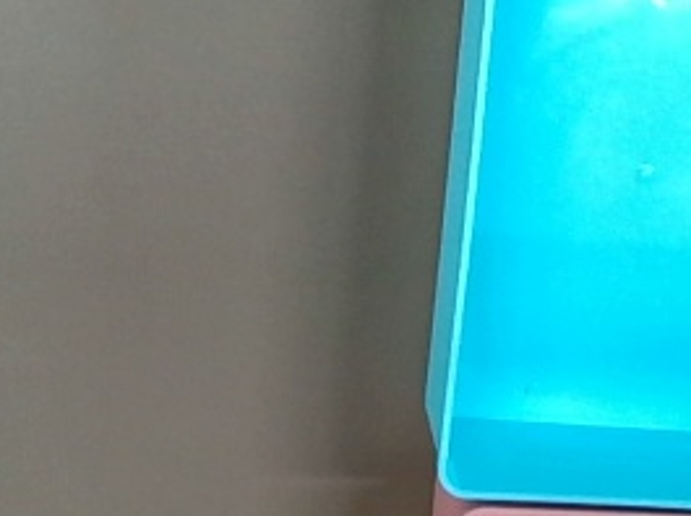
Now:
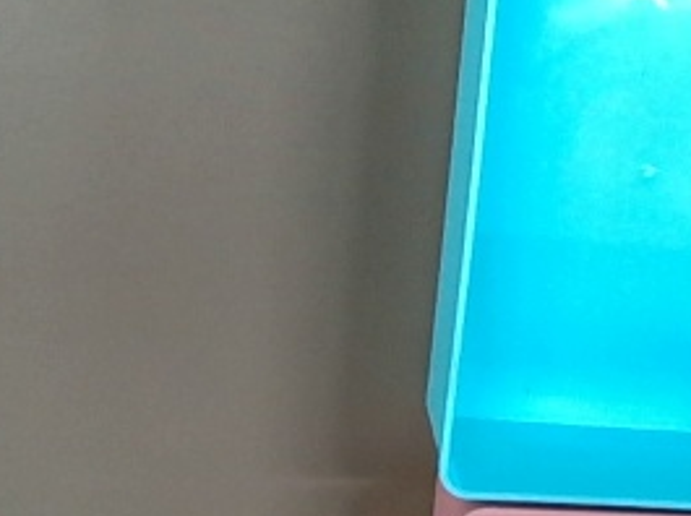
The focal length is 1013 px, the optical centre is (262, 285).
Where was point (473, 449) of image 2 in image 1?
[471, 449]
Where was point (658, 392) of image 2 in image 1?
[657, 391]
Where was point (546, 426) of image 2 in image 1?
[545, 425]
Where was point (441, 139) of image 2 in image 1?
[440, 139]
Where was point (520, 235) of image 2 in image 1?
[518, 235]
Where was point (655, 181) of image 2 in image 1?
[654, 180]
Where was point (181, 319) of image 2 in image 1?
[179, 319]
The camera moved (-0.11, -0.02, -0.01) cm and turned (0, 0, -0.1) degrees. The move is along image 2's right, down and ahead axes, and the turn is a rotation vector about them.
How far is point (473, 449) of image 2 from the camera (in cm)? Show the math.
In image 1: (471, 449)
Lens distortion: small
Corrected for the turn = (471, 449) rotated by (0, 0, 0.1) degrees = (471, 449)
Shift in x = 471 - 473 = -2 px, too small to triangulate
Estimated depth ≈ 54.9 cm
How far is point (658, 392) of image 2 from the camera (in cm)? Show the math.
In image 1: (657, 391)
Lens distortion: small
Corrected for the turn = (657, 391) rotated by (0, 0, 0.1) degrees = (657, 392)
Shift in x = 657 - 658 = -1 px, too small to triangulate
Estimated depth ≈ 59.4 cm
